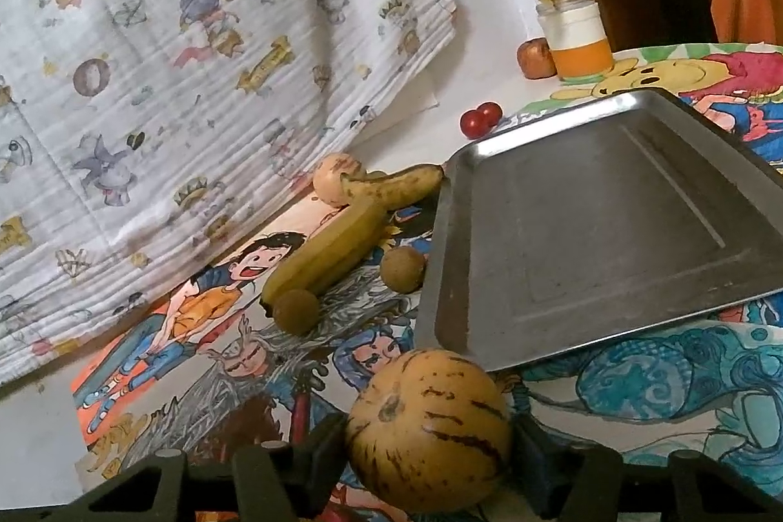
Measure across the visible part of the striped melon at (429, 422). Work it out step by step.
Real span: about 5.0 cm
Edge pixels: (429, 348), (429, 514)
Span in the image = 514 - 348 = 166 px
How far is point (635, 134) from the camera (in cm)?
33.5
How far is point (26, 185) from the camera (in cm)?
30.3
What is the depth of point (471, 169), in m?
0.408
